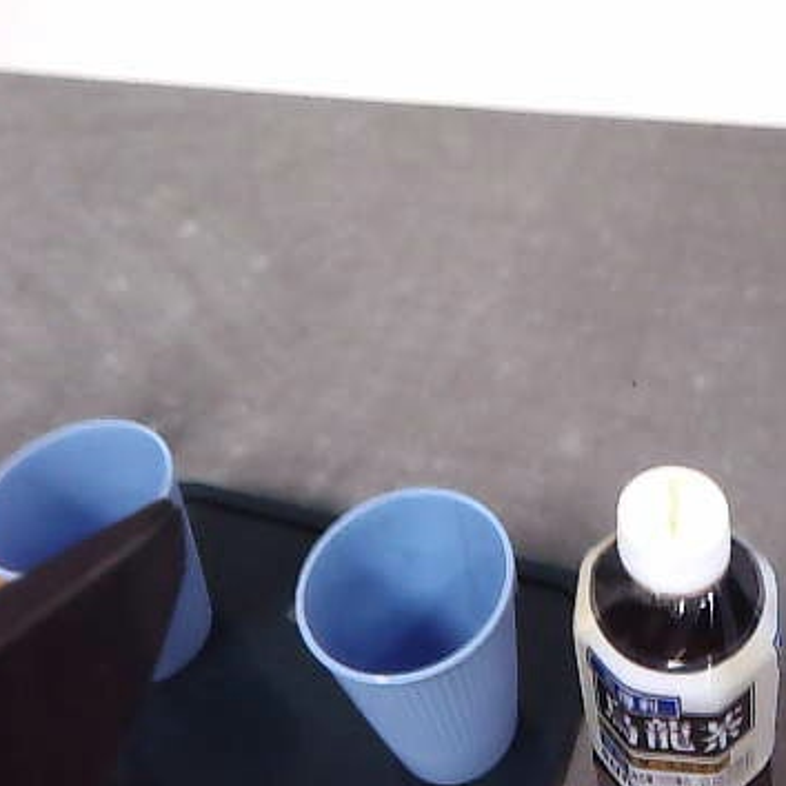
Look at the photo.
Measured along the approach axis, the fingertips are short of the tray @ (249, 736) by 9.5 in.
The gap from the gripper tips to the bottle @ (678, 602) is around 6.7 in.
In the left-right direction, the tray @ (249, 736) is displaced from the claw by 4.9 in left.
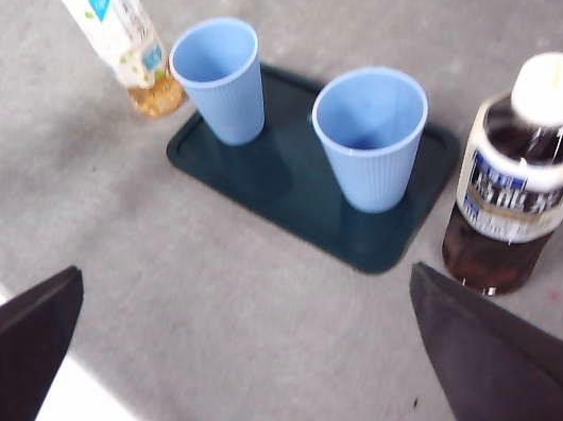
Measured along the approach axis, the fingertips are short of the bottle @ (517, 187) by 5.0 in.
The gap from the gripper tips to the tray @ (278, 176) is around 13.8 in.
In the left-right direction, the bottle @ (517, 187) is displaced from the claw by 5.6 in right.
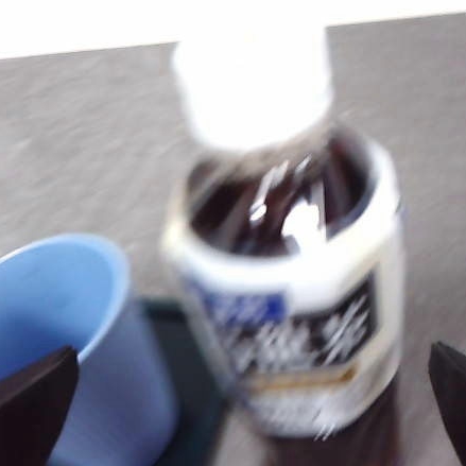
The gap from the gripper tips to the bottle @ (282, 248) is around 1.4 in.
